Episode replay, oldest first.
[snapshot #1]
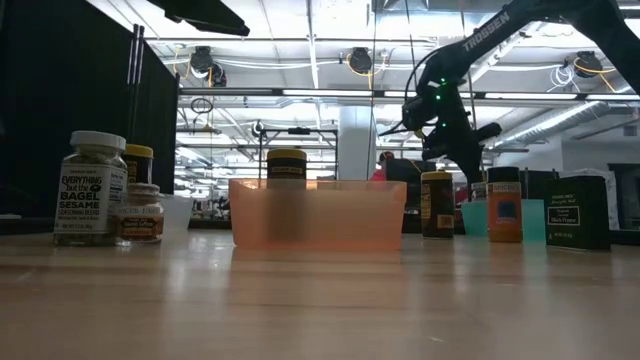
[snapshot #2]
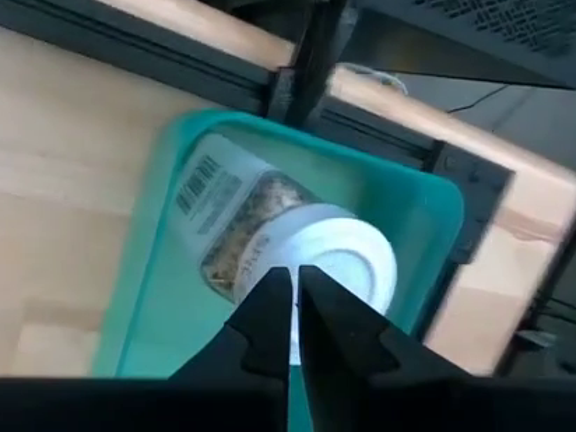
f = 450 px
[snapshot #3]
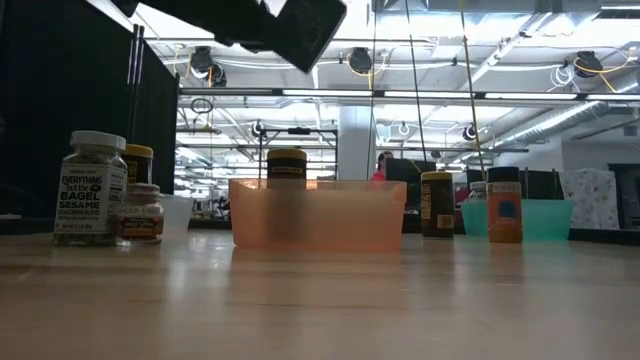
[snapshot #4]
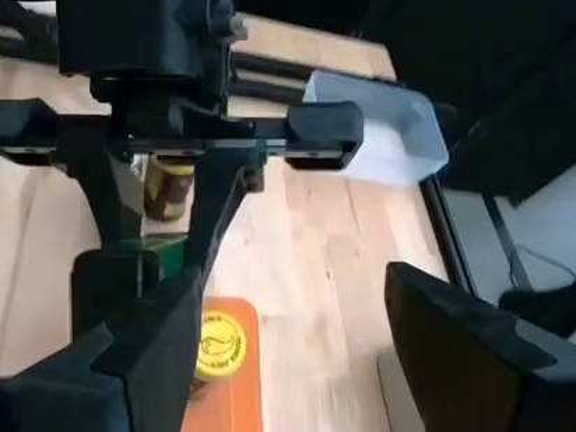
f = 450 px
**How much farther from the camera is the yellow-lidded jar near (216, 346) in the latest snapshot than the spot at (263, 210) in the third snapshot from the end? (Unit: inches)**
7.4

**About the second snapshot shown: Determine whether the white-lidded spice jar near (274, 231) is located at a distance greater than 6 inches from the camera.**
no

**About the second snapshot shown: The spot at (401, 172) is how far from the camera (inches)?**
7.8

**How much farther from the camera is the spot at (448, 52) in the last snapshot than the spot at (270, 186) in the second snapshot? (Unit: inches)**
47.6

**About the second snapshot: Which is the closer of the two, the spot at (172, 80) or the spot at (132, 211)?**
spot at (172, 80)

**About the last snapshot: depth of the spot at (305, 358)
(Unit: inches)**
18.2

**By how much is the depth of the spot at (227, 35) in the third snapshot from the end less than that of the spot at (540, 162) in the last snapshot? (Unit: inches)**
65.3

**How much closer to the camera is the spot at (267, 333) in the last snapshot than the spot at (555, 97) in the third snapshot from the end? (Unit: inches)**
42.0

